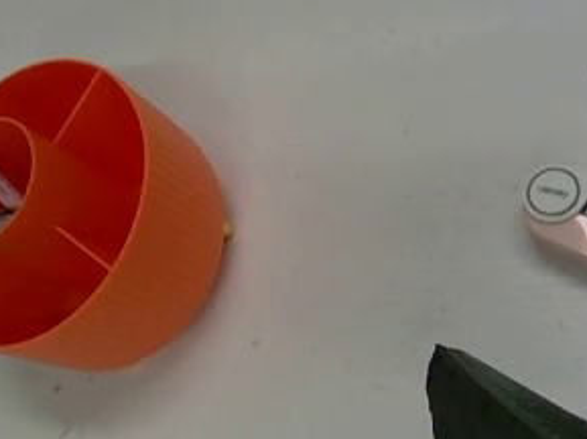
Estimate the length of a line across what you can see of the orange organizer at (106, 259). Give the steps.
Physical size ≈ 13.7 cm
Edges: (35, 358), (125, 84)
Size in pixels = √((125 − 35)² + (358 − 84)²) = 288 px
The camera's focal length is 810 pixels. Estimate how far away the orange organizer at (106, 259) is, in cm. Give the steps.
Depth = focal length × physical size ÷ size in pixels = 810 × 13.7 ÷ 288 = 38.5 cm
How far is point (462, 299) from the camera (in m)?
0.362
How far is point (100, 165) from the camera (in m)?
0.405
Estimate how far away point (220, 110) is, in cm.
46.0
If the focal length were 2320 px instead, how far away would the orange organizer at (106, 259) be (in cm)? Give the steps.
Depth = focal length × physical size ÷ size in pixels = 2320 × 13.7 ÷ 288 = 110.4 cm
